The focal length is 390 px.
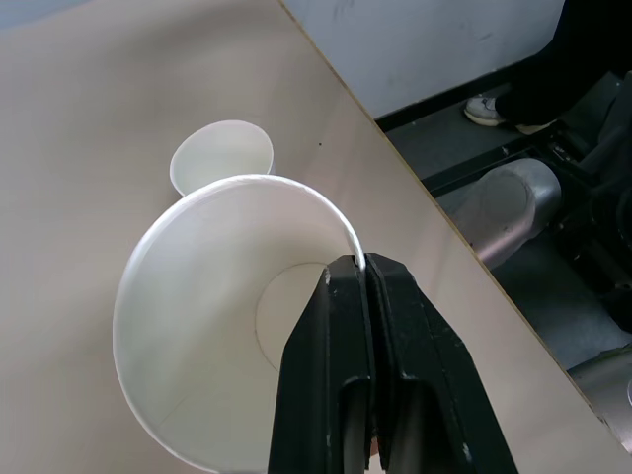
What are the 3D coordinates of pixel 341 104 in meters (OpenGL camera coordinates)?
(0.024, 0.130, -0.375)

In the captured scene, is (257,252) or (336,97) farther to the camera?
(336,97)

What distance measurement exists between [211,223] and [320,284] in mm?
47

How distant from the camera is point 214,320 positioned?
135 mm

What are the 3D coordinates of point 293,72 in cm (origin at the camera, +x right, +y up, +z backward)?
(-2.3, 17.1, -39.9)

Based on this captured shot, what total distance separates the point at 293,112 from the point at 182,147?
140 millimetres

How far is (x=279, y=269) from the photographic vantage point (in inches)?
6.25

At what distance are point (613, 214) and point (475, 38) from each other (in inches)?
28.24

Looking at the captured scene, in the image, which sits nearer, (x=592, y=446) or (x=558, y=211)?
(x=592, y=446)

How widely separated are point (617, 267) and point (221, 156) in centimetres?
40.8

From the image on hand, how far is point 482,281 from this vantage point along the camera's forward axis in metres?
0.287

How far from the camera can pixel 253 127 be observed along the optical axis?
273mm

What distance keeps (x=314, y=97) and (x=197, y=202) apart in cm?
30.9

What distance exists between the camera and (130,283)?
0.099 metres

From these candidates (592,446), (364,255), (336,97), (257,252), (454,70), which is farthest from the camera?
(454,70)

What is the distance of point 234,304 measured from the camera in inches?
5.78

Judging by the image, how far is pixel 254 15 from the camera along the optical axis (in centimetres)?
44.3

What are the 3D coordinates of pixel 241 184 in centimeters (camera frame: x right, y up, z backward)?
(-1.9, 1.4, -10.0)

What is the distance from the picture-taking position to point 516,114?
1.036 metres

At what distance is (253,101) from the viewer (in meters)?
0.387

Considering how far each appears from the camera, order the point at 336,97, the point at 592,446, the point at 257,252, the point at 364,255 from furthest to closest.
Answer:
the point at 336,97 > the point at 592,446 > the point at 257,252 > the point at 364,255

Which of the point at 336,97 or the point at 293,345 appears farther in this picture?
the point at 336,97

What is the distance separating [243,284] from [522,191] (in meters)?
0.388
